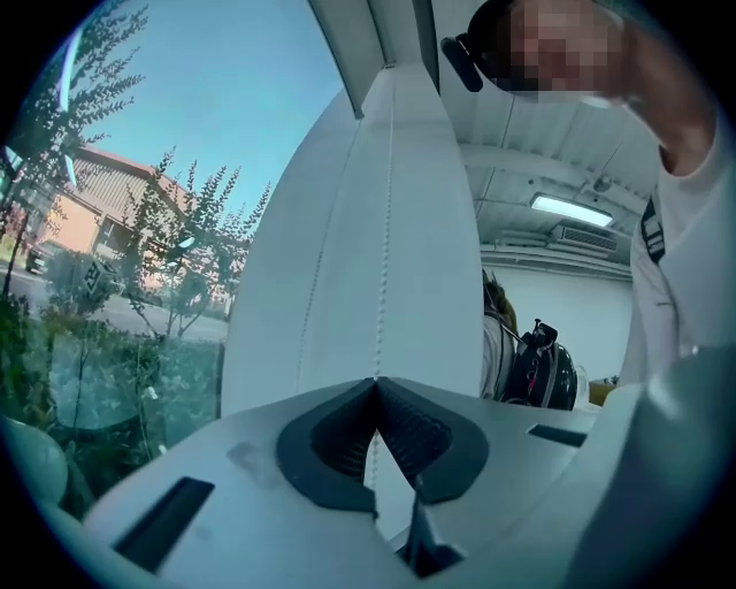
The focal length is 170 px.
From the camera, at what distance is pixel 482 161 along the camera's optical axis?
3.391ft

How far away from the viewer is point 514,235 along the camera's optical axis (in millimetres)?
1819

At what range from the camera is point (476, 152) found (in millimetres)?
1016

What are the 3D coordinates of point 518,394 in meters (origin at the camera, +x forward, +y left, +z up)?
(0.393, -0.459, -0.307)

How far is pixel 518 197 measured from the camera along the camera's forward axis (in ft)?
4.408

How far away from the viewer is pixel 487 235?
6.812 feet

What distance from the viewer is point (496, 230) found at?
6.315ft

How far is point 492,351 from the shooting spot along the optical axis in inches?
17.32

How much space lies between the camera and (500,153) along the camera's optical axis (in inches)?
38.00

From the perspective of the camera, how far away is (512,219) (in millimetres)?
1653
